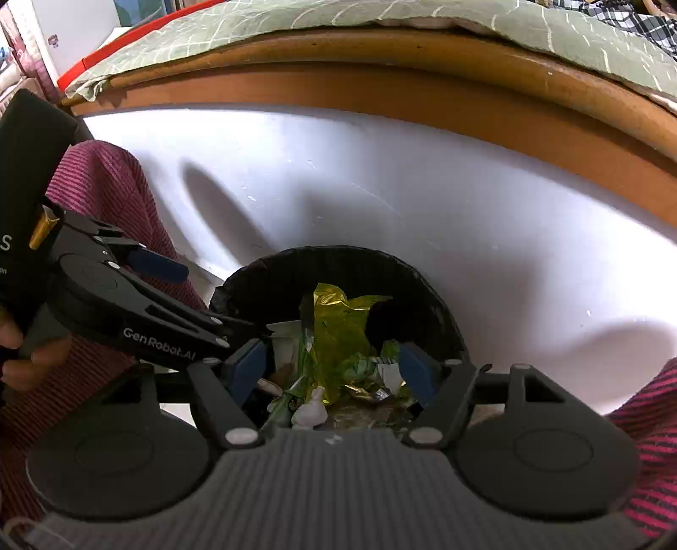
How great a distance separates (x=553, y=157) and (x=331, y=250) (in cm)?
26.2

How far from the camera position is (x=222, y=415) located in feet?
0.207

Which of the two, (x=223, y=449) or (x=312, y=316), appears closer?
(x=223, y=449)

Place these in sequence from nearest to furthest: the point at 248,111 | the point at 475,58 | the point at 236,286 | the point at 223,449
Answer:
the point at 223,449 < the point at 475,58 < the point at 248,111 < the point at 236,286

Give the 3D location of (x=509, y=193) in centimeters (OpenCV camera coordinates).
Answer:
(13.4, -6.0, 21.2)

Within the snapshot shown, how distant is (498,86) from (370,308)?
0.920ft

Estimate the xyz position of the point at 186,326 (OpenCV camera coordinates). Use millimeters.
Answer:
(-68, 25, 131)

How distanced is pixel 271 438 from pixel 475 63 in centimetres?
17.1

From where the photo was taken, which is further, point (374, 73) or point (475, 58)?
point (374, 73)

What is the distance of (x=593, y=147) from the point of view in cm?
12.2

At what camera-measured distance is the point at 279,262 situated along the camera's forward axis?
375 millimetres

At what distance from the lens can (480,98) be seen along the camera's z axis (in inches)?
5.71

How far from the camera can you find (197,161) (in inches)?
16.63

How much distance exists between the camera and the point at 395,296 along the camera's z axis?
14.28 inches

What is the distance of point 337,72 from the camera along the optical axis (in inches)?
7.14

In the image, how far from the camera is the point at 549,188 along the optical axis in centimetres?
18.8

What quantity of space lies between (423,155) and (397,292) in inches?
6.81

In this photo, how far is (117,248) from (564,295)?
373mm

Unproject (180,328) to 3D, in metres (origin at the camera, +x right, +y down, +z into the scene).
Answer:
(-0.068, 0.025, 0.126)

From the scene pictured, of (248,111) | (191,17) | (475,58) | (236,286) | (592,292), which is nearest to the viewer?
(475,58)

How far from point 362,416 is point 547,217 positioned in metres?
0.270

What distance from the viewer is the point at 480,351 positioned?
37.9 centimetres

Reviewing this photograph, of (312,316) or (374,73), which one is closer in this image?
(374,73)
